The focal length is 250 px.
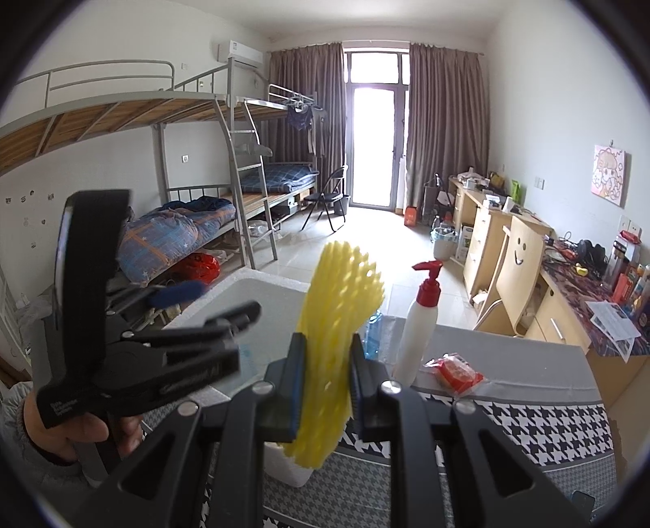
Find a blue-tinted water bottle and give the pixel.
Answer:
(372,333)

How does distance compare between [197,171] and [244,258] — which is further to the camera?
[197,171]

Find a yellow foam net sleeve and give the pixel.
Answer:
[337,324]

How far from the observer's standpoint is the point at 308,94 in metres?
3.006

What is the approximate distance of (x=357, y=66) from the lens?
8.995 ft

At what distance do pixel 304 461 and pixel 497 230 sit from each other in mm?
1787

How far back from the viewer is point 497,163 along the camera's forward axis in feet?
7.622

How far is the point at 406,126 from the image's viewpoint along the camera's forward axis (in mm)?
2998

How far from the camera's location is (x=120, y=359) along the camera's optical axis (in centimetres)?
8.7

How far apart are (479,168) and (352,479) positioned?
3.789 meters

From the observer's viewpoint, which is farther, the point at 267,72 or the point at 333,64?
the point at 267,72

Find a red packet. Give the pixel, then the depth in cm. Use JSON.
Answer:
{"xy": [456, 371], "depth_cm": 32.4}

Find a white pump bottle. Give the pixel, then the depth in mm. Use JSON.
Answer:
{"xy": [423, 324], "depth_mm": 272}

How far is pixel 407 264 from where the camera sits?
2288 millimetres

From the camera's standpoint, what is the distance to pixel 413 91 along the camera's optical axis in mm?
2592

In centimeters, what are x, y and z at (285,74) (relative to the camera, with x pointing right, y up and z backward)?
(-62.7, 320.2, -292.4)

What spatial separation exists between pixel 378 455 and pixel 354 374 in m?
0.246

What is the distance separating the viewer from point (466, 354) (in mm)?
379

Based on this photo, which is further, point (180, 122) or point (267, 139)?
point (267, 139)

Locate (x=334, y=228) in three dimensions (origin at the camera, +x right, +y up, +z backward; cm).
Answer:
(11.4, 58.3, -298.5)

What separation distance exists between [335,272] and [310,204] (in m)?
3.557

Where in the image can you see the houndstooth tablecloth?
(528,427)
